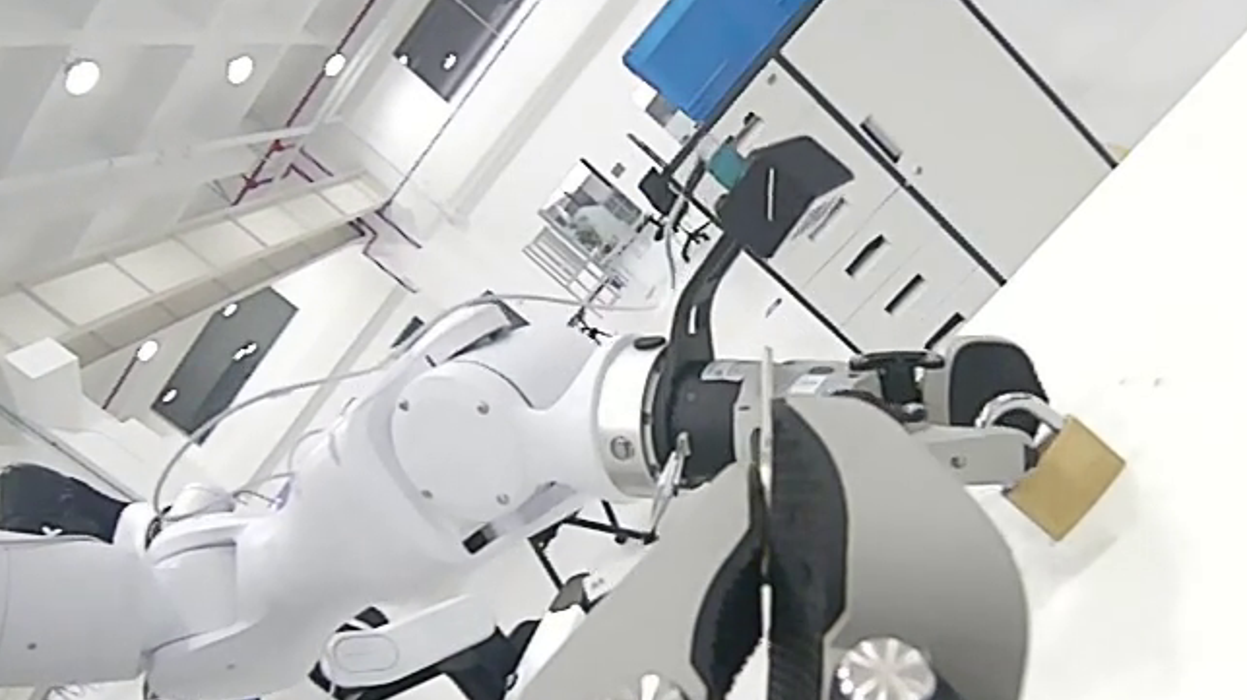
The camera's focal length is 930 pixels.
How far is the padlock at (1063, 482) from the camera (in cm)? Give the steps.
Actual size ≈ 4.5 cm
Endpoints: (1032, 522), (1100, 438)
Size in pixels = √((1100 - 1032)² + (522 - 438)²) = 108 px
Distance = focal length · actual size / size in pixels = 930 · 4.5 / 108 = 38.8 cm
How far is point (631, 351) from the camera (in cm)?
41.7
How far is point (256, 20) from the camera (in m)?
5.462
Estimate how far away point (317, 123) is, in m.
6.054
